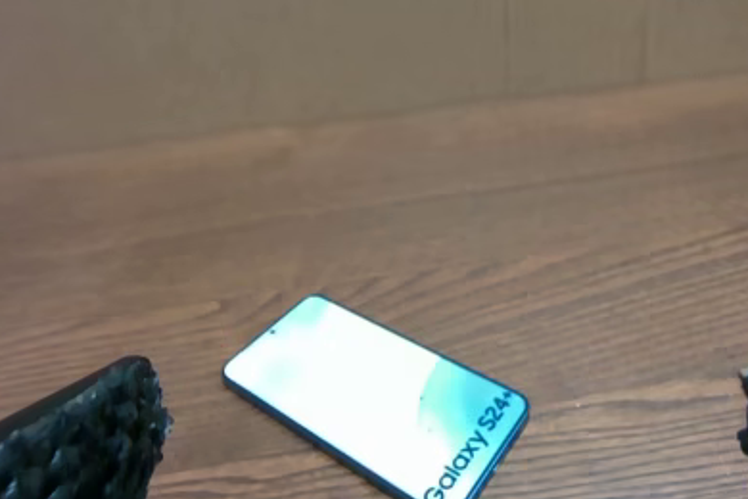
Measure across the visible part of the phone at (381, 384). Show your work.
Real size ≈ 7.3 cm
Edges: (336, 455), (410, 340)
Apparent size = √((410 − 336)² + (455 − 340)²) = 137 px
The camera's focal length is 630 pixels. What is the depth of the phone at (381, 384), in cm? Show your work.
Distance from the camera = focal length × real size / apparent size = 630 × 7.3 / 137 = 33.6 cm
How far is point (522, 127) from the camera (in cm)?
59.1
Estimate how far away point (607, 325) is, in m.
0.368
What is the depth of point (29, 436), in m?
0.068
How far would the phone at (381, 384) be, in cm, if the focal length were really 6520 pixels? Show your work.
Distance from the camera = focal length × real size / apparent size = 6520 × 7.3 / 137 = 347.4 cm
